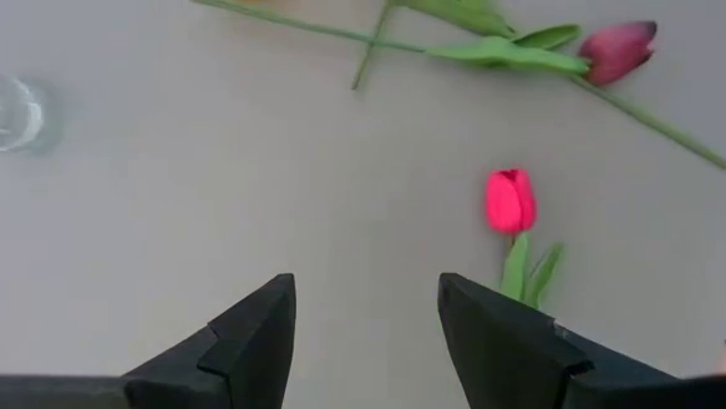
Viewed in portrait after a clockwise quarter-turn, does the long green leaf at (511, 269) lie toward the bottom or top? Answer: Bottom.
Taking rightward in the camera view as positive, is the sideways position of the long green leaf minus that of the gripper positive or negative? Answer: Positive.
